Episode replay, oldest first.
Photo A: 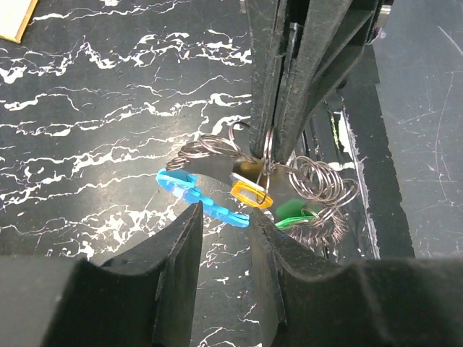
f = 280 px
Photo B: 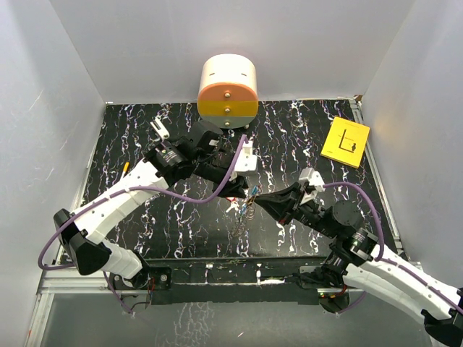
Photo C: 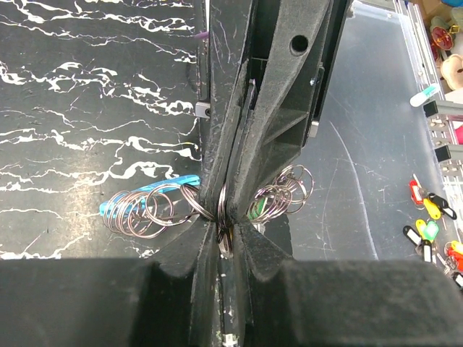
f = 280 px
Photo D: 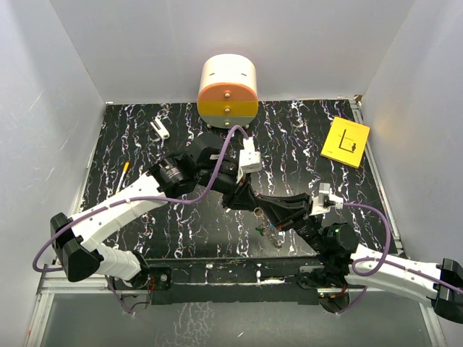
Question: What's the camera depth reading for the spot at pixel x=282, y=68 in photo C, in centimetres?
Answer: 12.0

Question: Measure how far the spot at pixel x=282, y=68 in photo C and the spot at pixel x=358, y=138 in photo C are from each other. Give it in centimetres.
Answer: 49.7

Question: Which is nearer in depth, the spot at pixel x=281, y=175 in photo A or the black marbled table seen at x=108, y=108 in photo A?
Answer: spot at pixel x=281, y=175 in photo A

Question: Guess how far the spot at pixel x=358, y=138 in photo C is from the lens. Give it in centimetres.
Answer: 55.6

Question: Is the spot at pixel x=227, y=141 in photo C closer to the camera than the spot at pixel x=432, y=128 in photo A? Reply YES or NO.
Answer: YES

